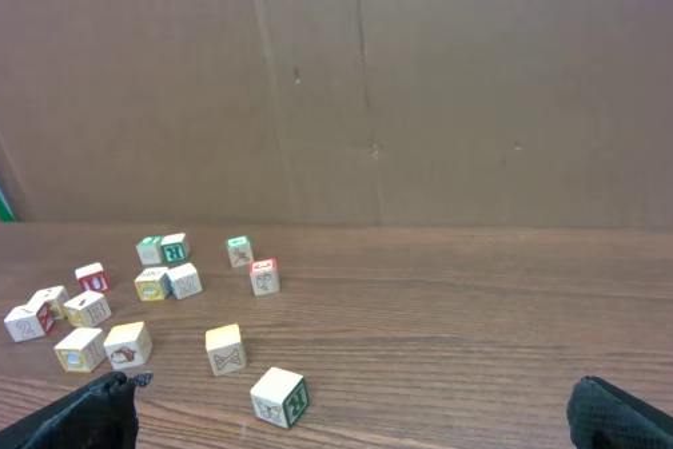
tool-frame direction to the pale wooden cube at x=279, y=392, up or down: down
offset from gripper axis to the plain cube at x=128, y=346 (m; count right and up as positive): [-0.22, -0.19]
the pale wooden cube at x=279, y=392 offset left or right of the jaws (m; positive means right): -0.06
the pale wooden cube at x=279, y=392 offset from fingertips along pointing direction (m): 0.17
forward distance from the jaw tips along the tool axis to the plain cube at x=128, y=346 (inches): 10
